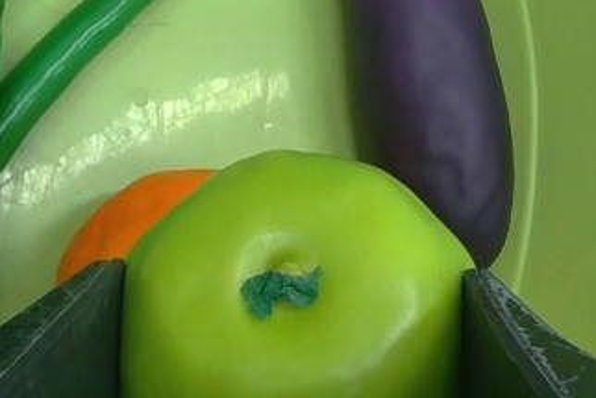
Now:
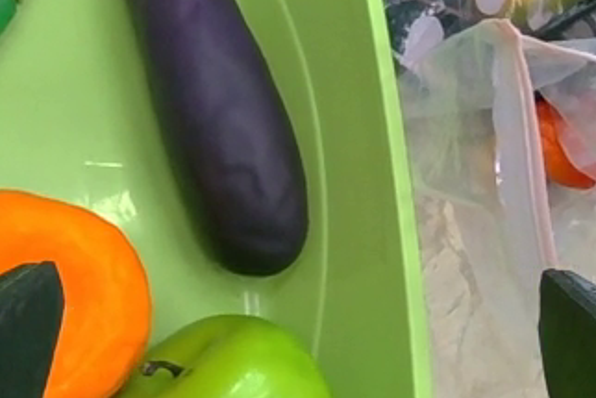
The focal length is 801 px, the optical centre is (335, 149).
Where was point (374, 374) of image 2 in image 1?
out of view
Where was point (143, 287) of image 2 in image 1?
hidden
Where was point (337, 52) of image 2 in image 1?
[576, 33]
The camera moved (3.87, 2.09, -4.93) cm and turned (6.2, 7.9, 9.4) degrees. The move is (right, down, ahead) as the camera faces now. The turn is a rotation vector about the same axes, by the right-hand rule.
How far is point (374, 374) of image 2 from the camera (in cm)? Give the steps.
In image 1: out of view, so can't triangulate
Estimated depth ≈ 29.9 cm
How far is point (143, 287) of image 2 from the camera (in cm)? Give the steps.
In image 1: hidden, so can't triangulate
Estimated depth ≈ 26.5 cm
